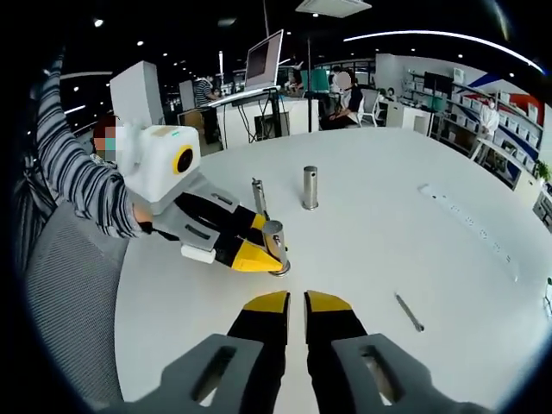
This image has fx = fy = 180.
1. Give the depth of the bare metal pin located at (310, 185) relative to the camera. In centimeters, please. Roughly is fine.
Roughly 25 cm.
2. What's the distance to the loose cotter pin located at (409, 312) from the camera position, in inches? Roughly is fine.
Approximately 5 in.
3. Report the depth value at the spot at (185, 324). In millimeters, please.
142 mm.
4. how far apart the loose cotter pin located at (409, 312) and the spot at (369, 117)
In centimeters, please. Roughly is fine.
Straight line: 274 cm.
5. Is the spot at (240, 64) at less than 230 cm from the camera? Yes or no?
No
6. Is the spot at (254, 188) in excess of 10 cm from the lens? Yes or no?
Yes
